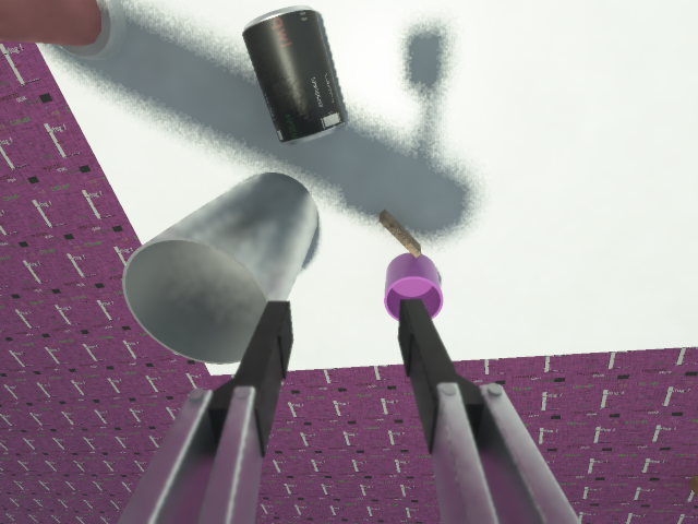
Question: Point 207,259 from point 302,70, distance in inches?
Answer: Approx. 9 in

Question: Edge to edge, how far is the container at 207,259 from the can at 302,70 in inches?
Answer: Approx. 2 in

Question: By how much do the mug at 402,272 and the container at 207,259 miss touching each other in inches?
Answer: Approx. 4 in

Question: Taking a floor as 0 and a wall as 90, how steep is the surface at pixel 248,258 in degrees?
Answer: Approx. 90 deg

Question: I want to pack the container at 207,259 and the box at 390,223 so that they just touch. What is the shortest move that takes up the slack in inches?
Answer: Approx. 3 in

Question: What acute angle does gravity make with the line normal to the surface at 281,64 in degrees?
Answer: Approx. 1 deg

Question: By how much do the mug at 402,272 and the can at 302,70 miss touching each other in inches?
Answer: Approx. 7 in

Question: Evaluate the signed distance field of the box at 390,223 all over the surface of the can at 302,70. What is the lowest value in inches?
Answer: Approx. 4 in

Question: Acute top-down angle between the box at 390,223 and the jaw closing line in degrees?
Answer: Approx. 45 deg

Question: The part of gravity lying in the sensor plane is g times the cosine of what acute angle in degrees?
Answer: Approx. 61 deg

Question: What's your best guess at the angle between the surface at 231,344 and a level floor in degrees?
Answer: Approx. 90 deg

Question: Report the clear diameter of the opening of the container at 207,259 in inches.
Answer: Approx. 5 in

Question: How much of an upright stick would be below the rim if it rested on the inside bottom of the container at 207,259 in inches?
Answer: Approx. 8 in

